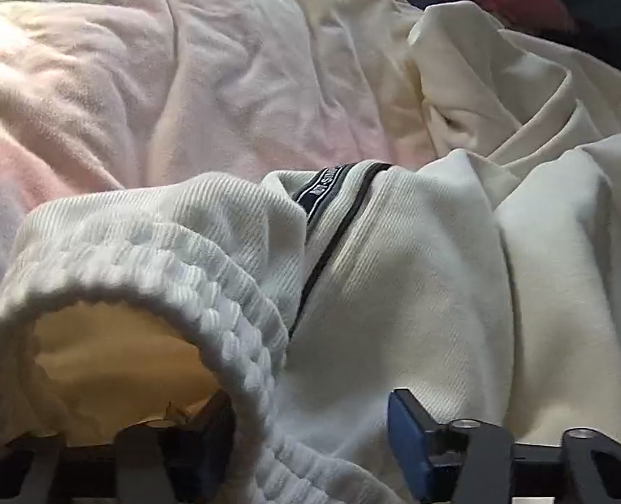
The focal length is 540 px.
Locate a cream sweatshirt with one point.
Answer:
(455, 275)

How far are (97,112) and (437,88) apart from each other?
27.8 cm

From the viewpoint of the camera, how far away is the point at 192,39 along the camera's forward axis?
330 mm

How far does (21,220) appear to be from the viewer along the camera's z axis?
19.5 cm

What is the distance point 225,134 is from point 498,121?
0.746 feet

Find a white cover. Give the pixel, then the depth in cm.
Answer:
(61, 97), 25.0 cm

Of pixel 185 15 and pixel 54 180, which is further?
pixel 185 15

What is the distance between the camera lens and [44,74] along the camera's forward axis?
0.847 feet

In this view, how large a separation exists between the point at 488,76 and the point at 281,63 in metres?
0.180

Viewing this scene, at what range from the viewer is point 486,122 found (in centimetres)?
40.0

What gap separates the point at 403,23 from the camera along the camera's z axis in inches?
20.71

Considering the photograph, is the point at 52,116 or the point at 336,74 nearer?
the point at 52,116

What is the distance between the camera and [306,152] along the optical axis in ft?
1.023

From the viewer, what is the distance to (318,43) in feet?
1.378

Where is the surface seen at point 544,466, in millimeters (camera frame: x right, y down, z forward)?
(43, 39, 86)

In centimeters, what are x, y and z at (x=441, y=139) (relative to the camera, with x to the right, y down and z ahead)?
(10.7, -9.2, 42.2)

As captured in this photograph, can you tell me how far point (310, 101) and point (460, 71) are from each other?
144mm

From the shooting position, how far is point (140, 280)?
93 mm
